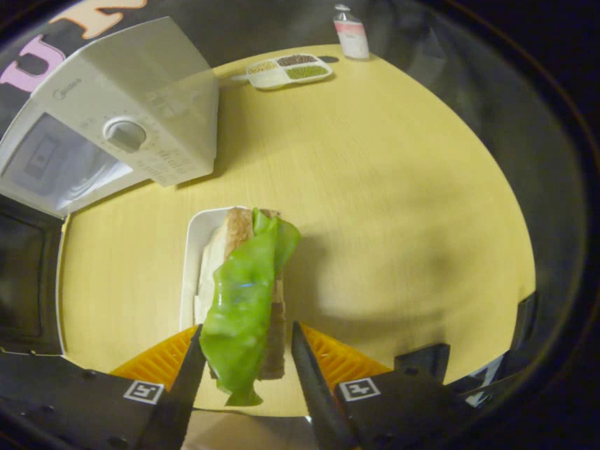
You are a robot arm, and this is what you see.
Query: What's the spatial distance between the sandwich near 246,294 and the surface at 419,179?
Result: 0.238 m
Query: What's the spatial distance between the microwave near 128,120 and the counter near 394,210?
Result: 0.283 m
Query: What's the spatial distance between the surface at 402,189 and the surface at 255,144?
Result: 0.197 m
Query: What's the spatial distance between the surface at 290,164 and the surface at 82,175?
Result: 0.410 m
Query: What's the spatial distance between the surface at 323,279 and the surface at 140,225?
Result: 0.269 m
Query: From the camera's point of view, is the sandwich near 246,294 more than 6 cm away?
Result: yes
